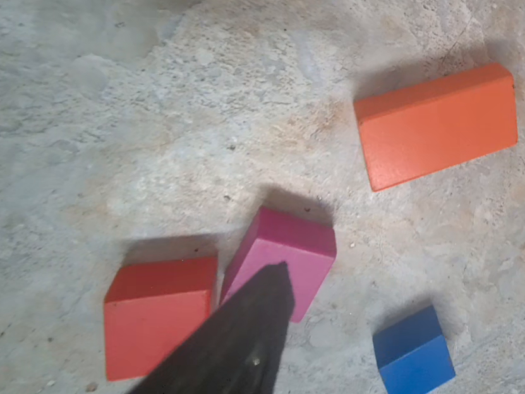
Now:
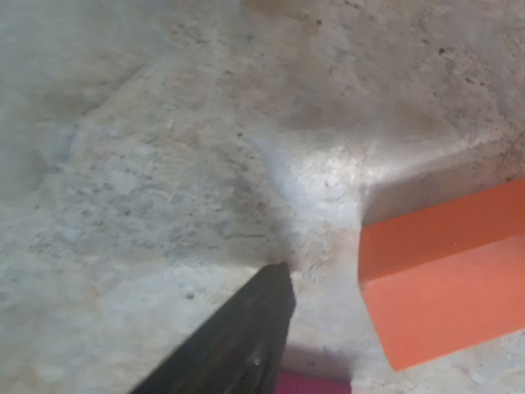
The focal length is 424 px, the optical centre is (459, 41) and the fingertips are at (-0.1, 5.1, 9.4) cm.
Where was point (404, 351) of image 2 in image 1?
[383, 174]
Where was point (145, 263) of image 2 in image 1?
[206, 118]
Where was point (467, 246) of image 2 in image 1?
[426, 101]
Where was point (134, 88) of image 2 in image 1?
out of view
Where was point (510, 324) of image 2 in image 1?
[446, 158]
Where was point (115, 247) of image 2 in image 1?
[189, 105]
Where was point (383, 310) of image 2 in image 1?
[371, 143]
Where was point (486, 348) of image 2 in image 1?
[428, 196]
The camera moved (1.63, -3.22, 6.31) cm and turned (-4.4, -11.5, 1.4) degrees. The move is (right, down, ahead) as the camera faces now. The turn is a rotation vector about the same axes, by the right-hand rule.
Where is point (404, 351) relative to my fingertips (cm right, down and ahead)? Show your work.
Match in image 1: (383, 174)
Lens distortion: small
With the camera's turn undone = (383, 174) rotated by (4.4, 11.5, -1.4) degrees = (472, 138)
Disparity in y = 138 − 351 = -213 px
Pixels from centre = 138 − 41 = 97 px
Depth = (focal length × move down − pixels from centre × move ahead) / disparity = (424 × (-3.22) − 97 × 6.31) / (-213) = (-1365.28 − 612.07) / (-213) = -1977.35 / (-213) = 9.3 cm
Right of the camera ≈ -1.2 cm
Down from the camera ≈ 6.3 cm
From the fingertips = (right, down, depth) − fingertips = (-1.2, 6.3, 9.3) − (-0.1, 5.1, 9.4) = (-1.1, 1.2, -0.1) cm
Would the fingertips close on that exact spot? maybe
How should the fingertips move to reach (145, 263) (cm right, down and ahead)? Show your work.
Match in image 1: (206, 118)
Lens distortion: small
With the camera's turn undone = (206, 118) rotated by (4.4, 11.5, -1.4) degrees = (314, 84)
Disparity in y = 84 − 263 = -179 px
Pixels from centre = 84 − 41 = 43 px
Depth = (focal length × move down − pixels from centre × move ahead) / disparity = (424 × (-3.22) − 43 × 6.31) / (-179) = (-1365.28 − 271.33) / (-179) = -1636.61 / (-179) = 9.1 cm
Right of the camera ≈ -6.8 cm
Down from the camera ≈ 4.5 cm
From the fingertips = (right, down, depth) − fingertips = (-6.8, 4.5, 9.1) − (-0.1, 5.1, 9.4) = (-6.7, -0.6, -0.3) cm
Would the fingertips close on that exact spot? no
